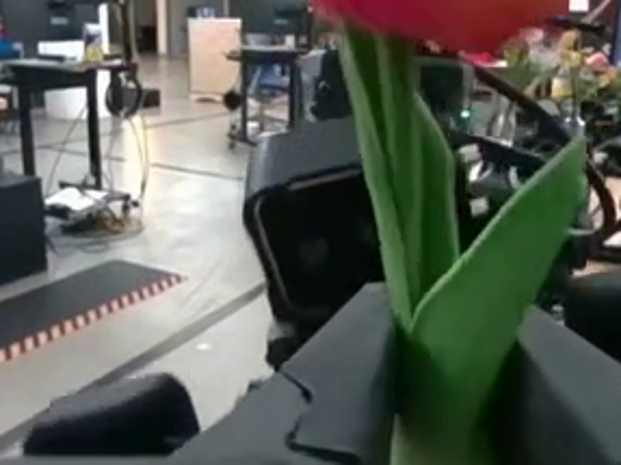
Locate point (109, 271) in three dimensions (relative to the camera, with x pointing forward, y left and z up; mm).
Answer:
(3880, 1060, -204)

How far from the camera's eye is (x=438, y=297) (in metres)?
0.090

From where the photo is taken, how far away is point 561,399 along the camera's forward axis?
0.259 feet

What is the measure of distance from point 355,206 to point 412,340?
0.337 ft

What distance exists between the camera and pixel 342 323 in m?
0.092

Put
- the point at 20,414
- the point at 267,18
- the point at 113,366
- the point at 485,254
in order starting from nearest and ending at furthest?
the point at 485,254
the point at 20,414
the point at 113,366
the point at 267,18

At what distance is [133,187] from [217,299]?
1913mm

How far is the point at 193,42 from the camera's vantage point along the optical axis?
240.01 inches

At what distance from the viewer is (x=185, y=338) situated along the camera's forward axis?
316.2 cm

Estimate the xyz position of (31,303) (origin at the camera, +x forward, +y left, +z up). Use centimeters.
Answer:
(348.2, 131.0, -33.4)

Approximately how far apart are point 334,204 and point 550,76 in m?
1.841

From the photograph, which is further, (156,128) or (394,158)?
(156,128)

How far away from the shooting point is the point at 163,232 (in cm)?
446.7

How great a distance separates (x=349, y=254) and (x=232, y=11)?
244.32 inches

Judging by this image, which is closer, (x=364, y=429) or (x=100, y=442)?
(x=364, y=429)

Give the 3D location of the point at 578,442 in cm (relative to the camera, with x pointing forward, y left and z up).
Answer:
(7.4, -2.9, -2.3)

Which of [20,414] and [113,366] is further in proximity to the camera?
[113,366]

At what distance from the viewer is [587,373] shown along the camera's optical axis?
0.257 feet

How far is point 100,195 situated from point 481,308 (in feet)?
15.611

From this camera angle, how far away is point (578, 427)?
0.243 ft

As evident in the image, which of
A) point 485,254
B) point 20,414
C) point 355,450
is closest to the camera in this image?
point 355,450

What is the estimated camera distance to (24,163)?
13.491ft

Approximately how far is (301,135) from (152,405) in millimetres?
86
